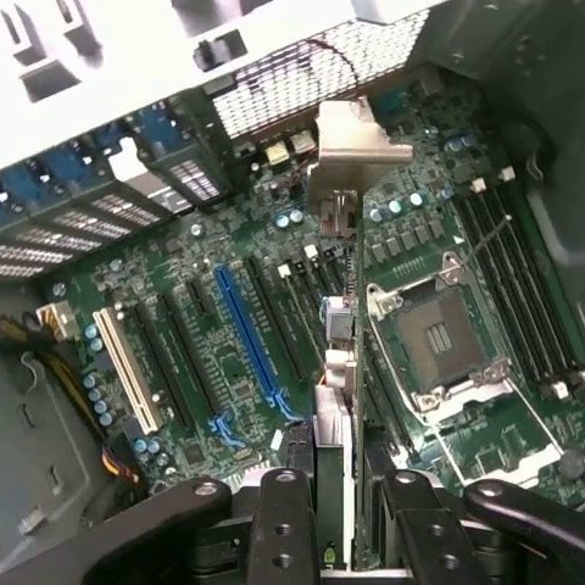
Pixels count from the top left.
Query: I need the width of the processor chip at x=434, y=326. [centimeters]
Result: about 4.8 centimeters
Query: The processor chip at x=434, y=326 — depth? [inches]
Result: about 12.6 inches
